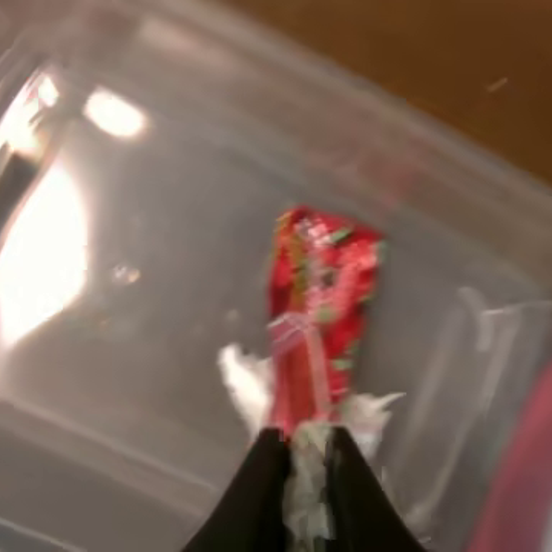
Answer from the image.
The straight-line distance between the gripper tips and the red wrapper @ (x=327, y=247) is 17 cm.
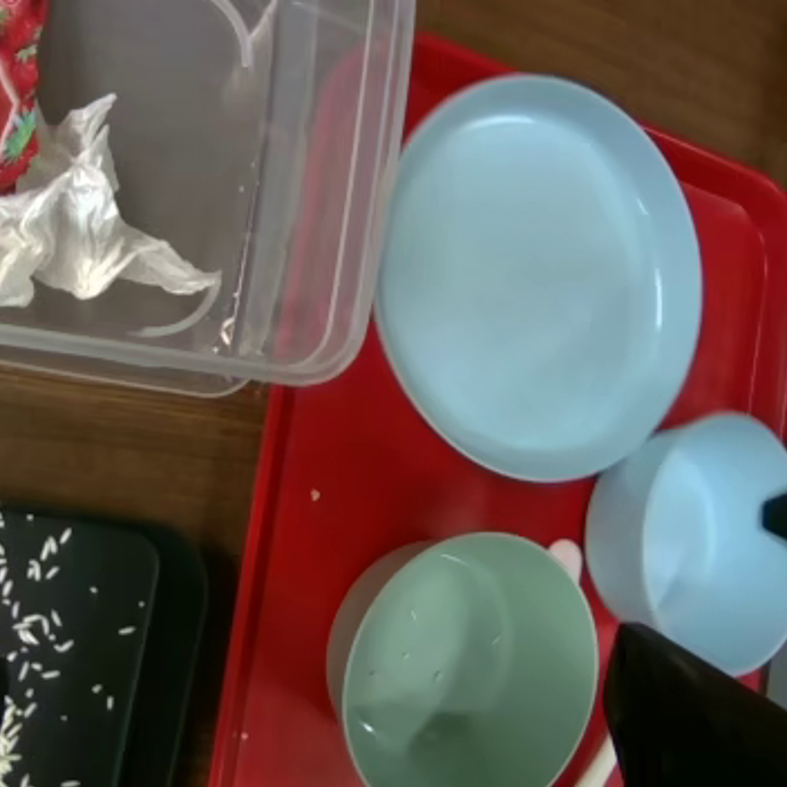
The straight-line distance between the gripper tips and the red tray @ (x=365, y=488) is 23 cm.
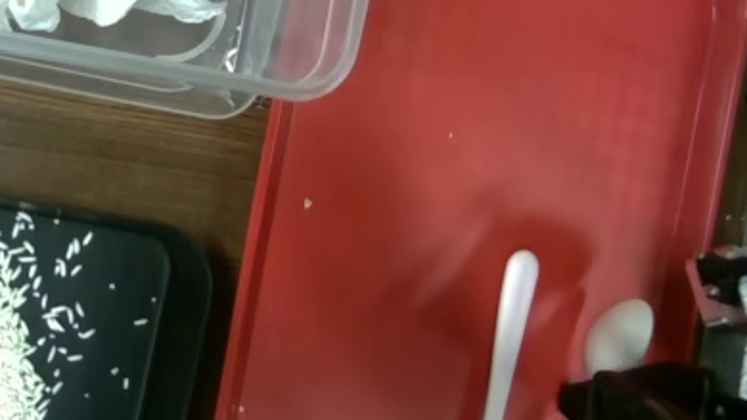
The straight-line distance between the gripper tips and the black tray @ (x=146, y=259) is 19 cm.
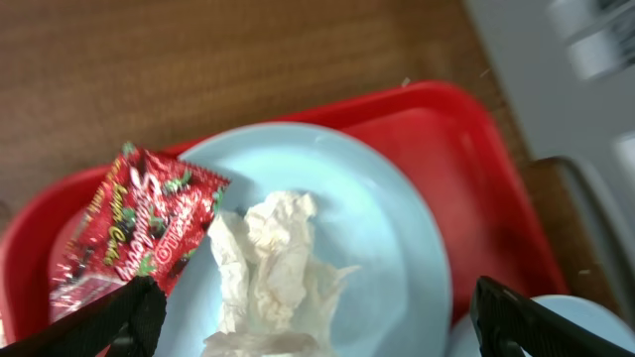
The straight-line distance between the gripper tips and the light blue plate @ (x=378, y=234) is 11 cm.
